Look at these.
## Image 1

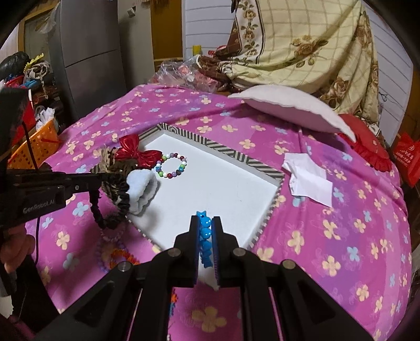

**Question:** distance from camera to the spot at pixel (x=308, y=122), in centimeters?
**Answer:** 40.0

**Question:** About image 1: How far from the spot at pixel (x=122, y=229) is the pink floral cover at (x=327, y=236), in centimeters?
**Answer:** 36.6

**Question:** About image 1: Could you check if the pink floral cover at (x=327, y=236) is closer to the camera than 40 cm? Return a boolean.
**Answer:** true

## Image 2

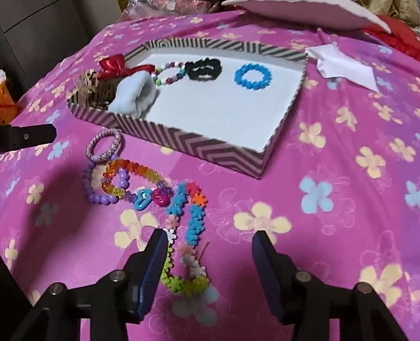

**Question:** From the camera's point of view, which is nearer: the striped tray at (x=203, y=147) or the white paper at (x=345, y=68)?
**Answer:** striped tray

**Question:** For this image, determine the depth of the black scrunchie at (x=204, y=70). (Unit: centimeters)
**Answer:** 30.5

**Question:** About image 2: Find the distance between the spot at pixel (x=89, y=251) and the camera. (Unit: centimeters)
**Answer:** 17.0

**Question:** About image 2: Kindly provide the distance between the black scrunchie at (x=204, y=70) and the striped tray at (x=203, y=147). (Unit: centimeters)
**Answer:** 17.4

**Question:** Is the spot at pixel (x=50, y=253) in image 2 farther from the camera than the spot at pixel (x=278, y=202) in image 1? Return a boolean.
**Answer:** false

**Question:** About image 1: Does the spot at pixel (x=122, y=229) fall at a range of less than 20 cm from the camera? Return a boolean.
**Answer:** false

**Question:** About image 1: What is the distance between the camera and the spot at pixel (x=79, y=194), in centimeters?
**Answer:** 28.4

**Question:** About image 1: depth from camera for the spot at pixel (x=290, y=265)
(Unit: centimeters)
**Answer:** 6.3

